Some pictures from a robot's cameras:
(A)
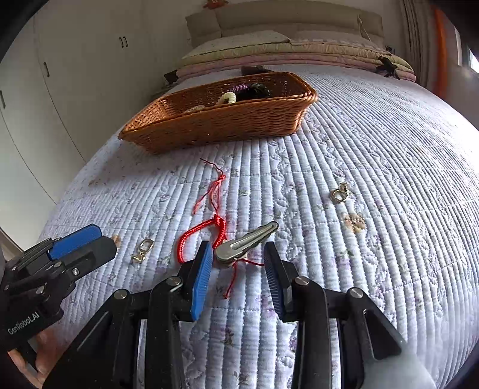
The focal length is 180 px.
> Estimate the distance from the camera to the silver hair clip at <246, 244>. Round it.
around 13 cm
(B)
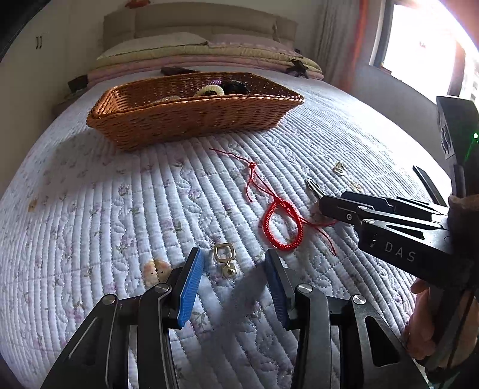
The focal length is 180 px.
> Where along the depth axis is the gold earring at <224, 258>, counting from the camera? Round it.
around 12 cm
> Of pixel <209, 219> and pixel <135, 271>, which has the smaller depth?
pixel <135, 271>
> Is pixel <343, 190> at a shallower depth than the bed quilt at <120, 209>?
no
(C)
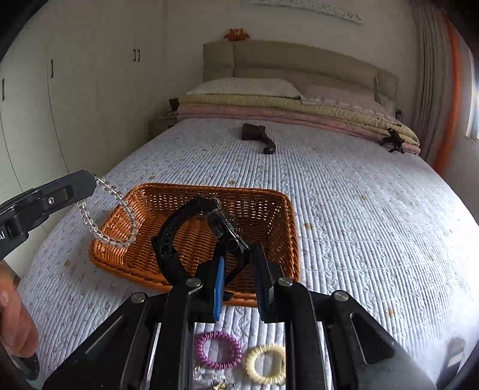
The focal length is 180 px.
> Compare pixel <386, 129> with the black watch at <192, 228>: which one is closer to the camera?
the black watch at <192, 228>
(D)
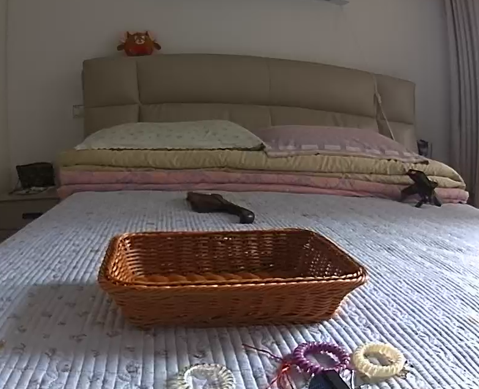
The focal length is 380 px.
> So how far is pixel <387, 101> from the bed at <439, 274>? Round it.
around 169 cm
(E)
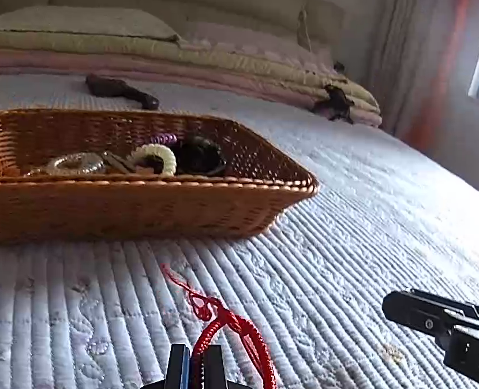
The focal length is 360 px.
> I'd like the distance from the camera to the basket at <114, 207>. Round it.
around 22 cm
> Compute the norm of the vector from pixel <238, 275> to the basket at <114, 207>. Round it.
around 10 cm
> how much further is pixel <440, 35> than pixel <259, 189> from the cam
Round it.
around 152 cm
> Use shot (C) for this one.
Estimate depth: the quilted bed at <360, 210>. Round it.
around 36 cm
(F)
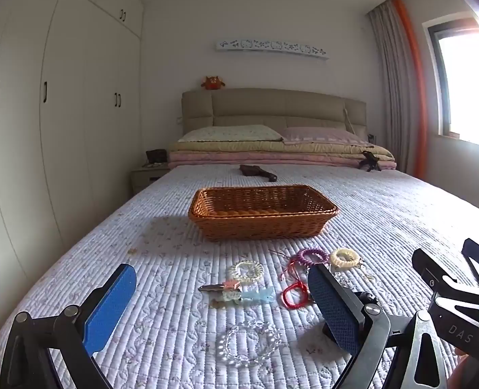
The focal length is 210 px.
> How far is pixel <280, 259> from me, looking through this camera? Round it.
around 33 cm
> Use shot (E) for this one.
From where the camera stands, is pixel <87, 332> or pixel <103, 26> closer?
pixel <87, 332>
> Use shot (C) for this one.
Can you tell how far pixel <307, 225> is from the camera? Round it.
around 33 cm
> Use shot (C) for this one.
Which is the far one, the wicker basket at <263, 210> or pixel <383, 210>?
pixel <383, 210>
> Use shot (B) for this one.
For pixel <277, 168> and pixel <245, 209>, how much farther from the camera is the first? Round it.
around 4 cm
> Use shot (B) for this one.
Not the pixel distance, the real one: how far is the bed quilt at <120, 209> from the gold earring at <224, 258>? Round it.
around 10 cm
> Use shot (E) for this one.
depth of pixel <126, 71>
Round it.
around 107 cm
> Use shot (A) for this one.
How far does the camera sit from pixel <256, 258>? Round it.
around 13 cm
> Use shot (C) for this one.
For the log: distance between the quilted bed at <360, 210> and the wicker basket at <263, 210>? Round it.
around 25 cm
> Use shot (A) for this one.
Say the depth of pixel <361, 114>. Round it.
around 26 cm
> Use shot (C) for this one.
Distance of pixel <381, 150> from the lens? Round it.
around 76 cm
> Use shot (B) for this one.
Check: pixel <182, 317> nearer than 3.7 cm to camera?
no
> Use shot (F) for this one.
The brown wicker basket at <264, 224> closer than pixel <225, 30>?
yes
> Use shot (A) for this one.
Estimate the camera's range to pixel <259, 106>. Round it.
around 18 cm
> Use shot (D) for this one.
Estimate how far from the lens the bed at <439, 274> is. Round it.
around 59 cm
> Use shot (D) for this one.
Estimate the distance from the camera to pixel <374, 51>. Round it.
around 213 cm
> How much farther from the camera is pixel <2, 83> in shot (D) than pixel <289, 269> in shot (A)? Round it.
168 cm
